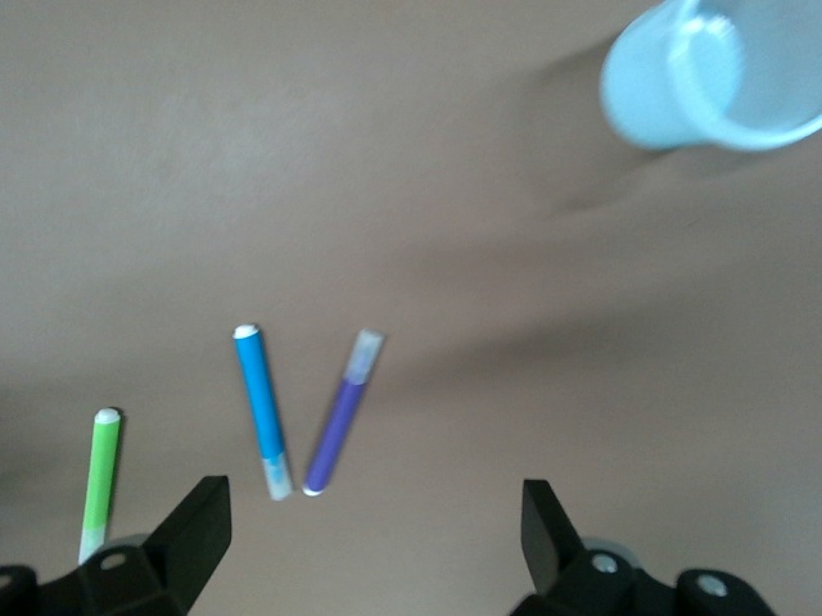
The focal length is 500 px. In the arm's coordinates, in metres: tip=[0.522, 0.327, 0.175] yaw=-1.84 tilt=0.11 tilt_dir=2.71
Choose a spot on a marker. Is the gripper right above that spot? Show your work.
Marker: pixel (369, 340)
Where the gripper would land: (400, 335)
Gap right in the picture: about -0.021 m
Gap up in the picture: about -0.002 m
Picture right, in the arm's axes = (cos(yaw), sin(yaw)) = (cos(-1.84), sin(-1.84)) = (-0.266, -0.964)
Picture up, in the arm's axes = (-sin(yaw), cos(yaw)) = (0.964, -0.266)
Move = gap right * picture right + gap up * picture up = -0.021 * (-0.266, -0.964) + (-0.002) * (0.964, -0.266) = (0.004, 0.021) m
New position = tip + move = (0.522, 0.327) + (0.004, 0.021) = (0.526, 0.348) m
Length of the move = sqrt(0.004^2 + 0.021^2) = 0.021 m
Lined up (within 0.02 m)? 0.021 >= 0.02, so no
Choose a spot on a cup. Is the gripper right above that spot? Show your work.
Cup: pixel (723, 73)
Where the gripper would land: (400, 335)
Gap right in the picture: about 0.198 m
Gap up in the picture: about 0.165 m
Picture right, in the arm's axes = (cos(yaw), sin(yaw)) = (cos(-1.84), sin(-1.84)) = (-0.266, -0.964)
Picture up, in the arm's axes = (-sin(yaw), cos(yaw)) = (0.964, -0.266)
Move = gap right * picture right + gap up * picture up = 0.198 * (-0.266, -0.964) + 0.165 * (0.964, -0.266) = (0.106, -0.235) m
New position = tip + move = (0.522, 0.327) + (0.106, -0.235) = (0.628, 0.092) m
Length of the move = sqrt(0.106^2 + (-0.235)^2) = 0.258 m
Lined up (within 0.02 m)? 0.258 >= 0.02, so no
